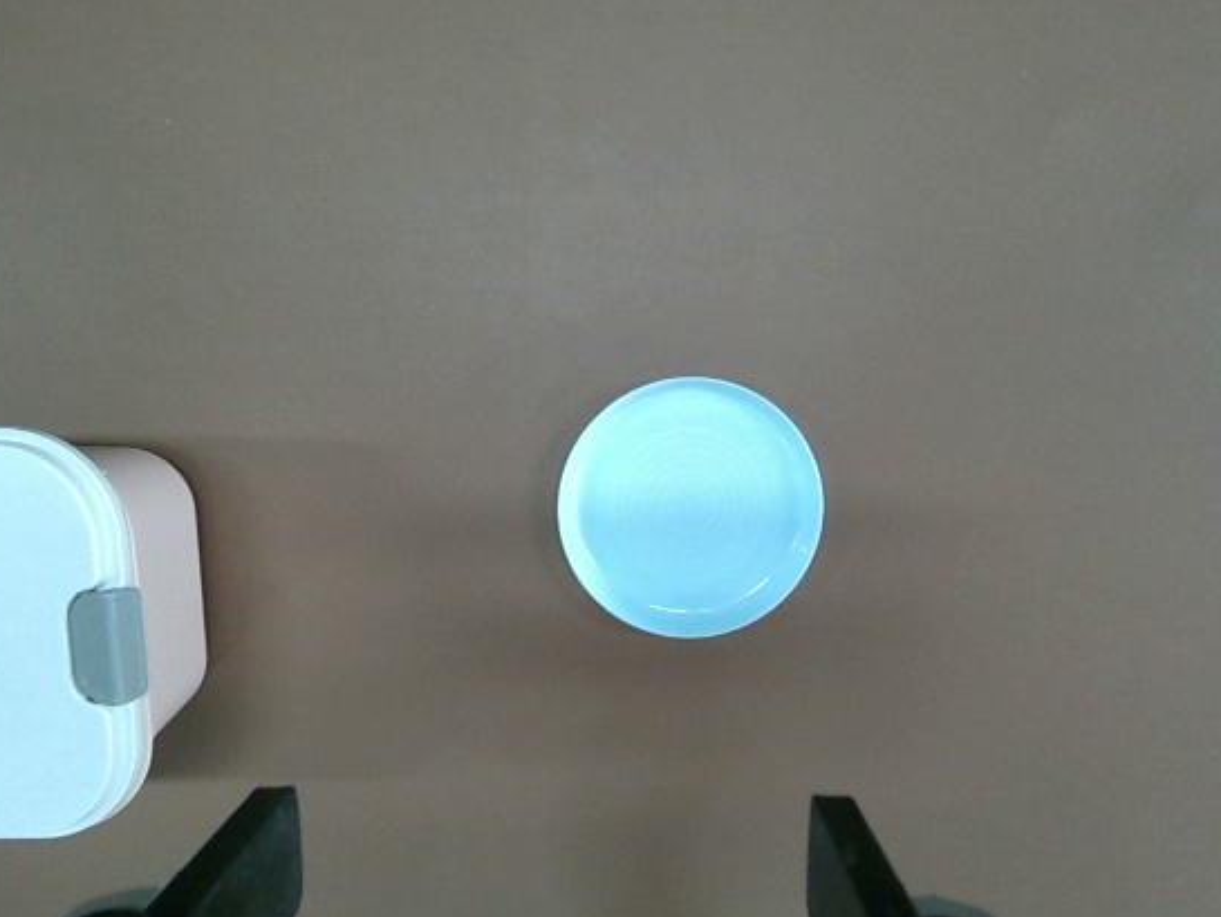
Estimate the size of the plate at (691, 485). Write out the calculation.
Physical span: about 18.5 cm
Edges: (558, 507), (823, 507)
Span in pixels = 823 - 558 = 265 px
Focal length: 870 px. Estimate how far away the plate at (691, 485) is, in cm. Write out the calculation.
Depth = focal length * physical span / span in pixels = 870 * 18.5 / 265 = 60.7 cm
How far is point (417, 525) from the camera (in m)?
0.626
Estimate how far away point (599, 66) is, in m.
0.571
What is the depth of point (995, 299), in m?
0.596
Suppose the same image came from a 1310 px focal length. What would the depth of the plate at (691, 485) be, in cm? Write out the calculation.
Depth = focal length * physical span / span in pixels = 1310 * 18.5 / 265 = 91.5 cm
